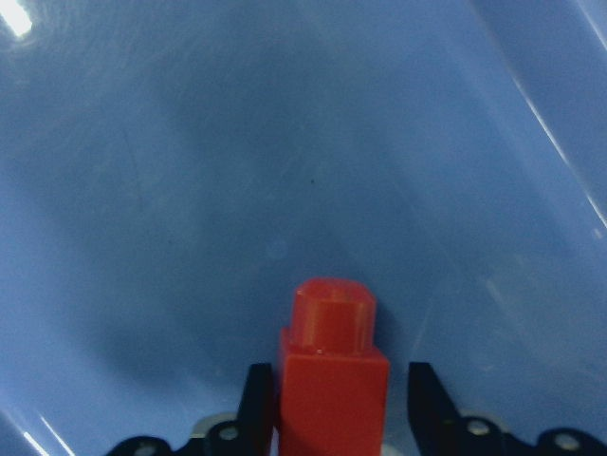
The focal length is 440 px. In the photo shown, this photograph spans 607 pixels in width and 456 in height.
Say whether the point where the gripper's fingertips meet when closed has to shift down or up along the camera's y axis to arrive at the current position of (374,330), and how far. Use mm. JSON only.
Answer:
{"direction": "up", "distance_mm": 21}

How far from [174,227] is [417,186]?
0.087 meters

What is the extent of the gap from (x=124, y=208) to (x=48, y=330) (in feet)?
0.157

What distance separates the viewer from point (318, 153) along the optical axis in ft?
0.507

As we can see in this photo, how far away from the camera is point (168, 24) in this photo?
0.147 metres

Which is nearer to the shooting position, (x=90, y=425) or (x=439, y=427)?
(x=439, y=427)

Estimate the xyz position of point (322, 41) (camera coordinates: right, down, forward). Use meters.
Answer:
(0.006, -0.065, 0.153)

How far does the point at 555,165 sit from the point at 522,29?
1.98 inches

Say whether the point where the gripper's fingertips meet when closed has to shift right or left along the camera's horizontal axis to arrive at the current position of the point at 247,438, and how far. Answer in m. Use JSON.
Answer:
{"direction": "left", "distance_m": 0.027}

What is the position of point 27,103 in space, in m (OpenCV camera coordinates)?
(-0.091, -0.041, 0.143)

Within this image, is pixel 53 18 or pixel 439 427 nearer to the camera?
pixel 439 427

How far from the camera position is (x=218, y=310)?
0.153 meters

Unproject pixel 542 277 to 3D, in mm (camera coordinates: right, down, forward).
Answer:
(90, 18, 166)

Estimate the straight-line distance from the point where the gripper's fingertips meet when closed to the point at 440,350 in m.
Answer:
0.040

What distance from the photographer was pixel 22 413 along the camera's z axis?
0.147 metres

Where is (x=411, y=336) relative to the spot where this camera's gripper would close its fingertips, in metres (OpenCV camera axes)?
(0.026, -0.018, 0.001)

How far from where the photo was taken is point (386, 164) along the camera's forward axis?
0.516ft

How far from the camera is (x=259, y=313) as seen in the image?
155 millimetres

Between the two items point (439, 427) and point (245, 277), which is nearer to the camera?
point (439, 427)

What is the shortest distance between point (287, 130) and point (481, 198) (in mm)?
75

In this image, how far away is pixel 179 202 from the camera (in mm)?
150

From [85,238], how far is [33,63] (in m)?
0.059

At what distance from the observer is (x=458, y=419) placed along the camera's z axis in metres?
0.119

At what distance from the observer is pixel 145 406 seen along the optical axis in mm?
152

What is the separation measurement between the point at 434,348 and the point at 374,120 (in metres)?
0.086
